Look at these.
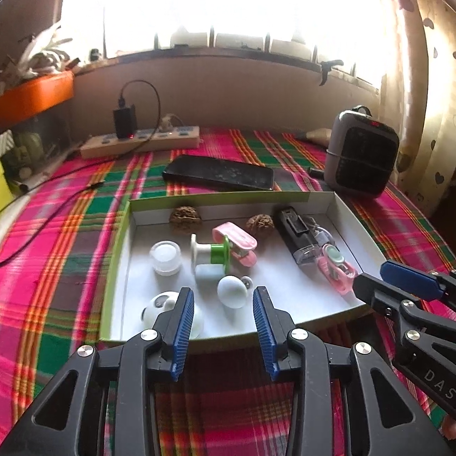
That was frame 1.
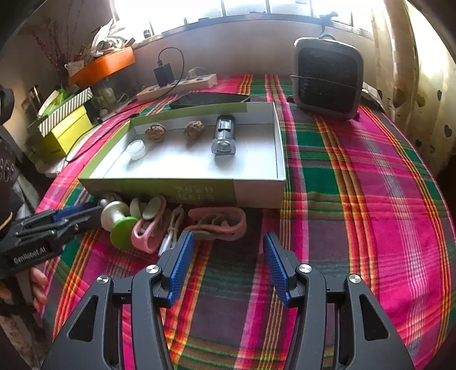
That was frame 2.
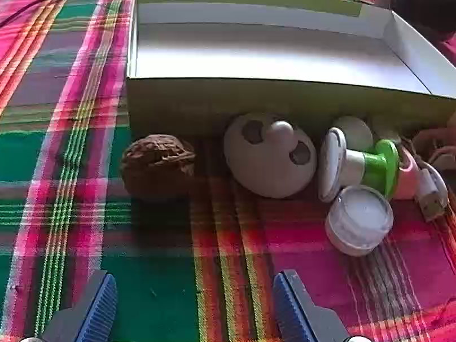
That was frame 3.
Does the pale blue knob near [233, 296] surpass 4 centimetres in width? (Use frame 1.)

No.

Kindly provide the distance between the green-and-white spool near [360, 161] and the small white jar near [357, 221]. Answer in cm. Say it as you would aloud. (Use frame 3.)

Three centimetres.

